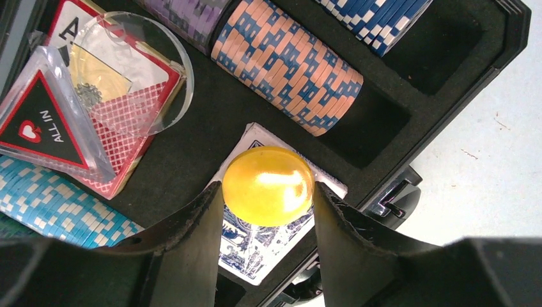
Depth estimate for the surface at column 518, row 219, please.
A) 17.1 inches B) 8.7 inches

B

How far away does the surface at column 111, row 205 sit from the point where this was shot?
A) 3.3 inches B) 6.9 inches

B

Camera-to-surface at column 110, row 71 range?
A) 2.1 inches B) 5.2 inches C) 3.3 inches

B

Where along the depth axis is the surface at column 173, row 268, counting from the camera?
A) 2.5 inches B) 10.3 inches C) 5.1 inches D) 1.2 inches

A

